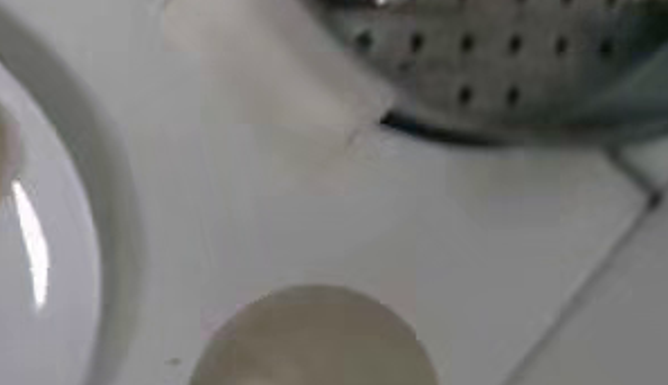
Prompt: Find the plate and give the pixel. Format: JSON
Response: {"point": [59, 176]}

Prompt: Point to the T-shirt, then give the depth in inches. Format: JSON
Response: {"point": null, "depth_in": null}

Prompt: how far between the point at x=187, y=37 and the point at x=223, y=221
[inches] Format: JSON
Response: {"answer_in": 8.6}

